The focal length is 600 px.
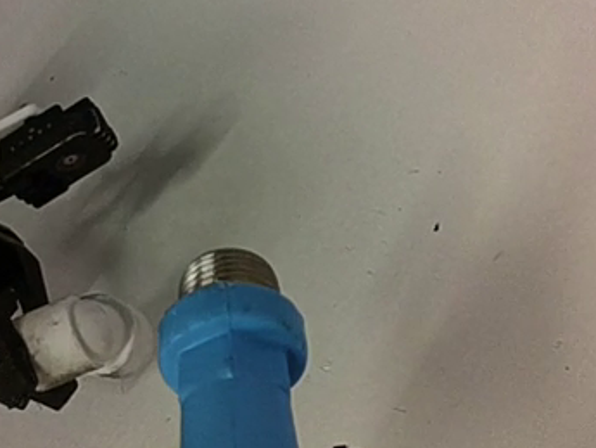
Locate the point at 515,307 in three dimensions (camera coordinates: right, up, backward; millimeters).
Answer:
(109, -42, -285)

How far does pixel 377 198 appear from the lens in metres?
0.324

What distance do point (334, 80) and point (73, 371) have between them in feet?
0.764

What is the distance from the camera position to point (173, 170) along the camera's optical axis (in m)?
0.359

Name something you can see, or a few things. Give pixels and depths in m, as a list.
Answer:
- blue tap (234,431): 0.082 m

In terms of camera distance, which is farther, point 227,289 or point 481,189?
point 481,189

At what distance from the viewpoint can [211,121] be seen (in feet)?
1.210

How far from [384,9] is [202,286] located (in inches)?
12.83

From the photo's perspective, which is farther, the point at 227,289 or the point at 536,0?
the point at 536,0

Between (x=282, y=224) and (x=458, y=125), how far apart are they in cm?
11.6

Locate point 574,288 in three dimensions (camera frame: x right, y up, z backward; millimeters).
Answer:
(141, -34, -282)

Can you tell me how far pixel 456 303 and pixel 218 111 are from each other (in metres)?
0.189

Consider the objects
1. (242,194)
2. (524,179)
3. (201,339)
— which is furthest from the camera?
(242,194)

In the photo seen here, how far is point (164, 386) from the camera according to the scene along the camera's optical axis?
302mm

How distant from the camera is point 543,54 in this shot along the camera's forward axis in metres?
0.341

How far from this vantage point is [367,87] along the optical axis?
35.7 cm

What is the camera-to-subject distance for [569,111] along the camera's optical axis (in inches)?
12.69

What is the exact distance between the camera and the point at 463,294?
293mm
